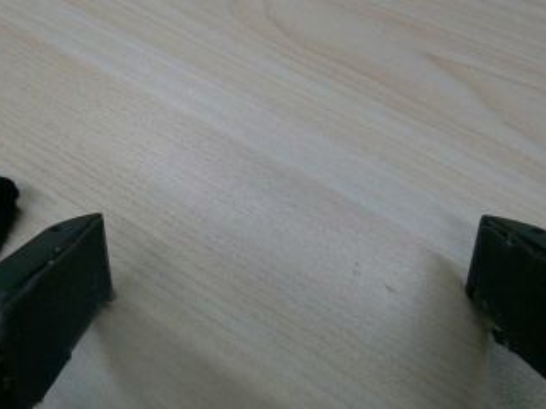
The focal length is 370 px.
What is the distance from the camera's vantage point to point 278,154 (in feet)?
0.39

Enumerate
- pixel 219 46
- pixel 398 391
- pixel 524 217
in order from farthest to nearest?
pixel 219 46, pixel 524 217, pixel 398 391

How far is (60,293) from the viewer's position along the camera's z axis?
6.4cm

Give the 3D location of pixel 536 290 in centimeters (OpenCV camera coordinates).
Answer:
(4.8, 1.6, 7.0)

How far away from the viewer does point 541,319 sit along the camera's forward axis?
0.07 meters

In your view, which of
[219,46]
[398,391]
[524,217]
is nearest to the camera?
[398,391]

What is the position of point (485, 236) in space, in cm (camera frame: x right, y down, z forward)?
(4.6, 0.7, 8.2)

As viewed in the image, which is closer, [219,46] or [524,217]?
[524,217]

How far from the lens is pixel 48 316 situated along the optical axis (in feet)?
0.20

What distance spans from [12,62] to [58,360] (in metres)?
0.12

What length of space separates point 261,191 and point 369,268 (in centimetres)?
3.8

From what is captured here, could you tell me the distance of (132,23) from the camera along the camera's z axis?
0.469 feet

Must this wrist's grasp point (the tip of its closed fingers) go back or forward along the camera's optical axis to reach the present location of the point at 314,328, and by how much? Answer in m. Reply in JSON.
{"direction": "back", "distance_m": 0.018}

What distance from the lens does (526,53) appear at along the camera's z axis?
0.14 metres

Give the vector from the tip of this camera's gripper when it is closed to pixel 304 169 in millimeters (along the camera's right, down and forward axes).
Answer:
(6, -17, 3)

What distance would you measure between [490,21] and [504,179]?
2.94 inches

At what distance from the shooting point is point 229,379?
8.8 centimetres

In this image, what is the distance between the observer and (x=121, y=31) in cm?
14.0

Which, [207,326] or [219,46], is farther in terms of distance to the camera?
[219,46]

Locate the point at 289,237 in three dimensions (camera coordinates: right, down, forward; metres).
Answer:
(0.004, 0.009, 0.105)

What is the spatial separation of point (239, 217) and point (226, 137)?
0.095 feet

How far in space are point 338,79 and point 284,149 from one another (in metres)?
0.04

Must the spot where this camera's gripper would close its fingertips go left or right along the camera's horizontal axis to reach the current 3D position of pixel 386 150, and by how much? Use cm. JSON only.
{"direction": "right", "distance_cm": 3.3}

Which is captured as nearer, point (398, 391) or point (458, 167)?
point (398, 391)

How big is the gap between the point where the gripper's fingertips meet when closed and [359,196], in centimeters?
2.4

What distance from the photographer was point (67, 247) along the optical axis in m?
0.07

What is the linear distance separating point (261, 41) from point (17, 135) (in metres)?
0.09
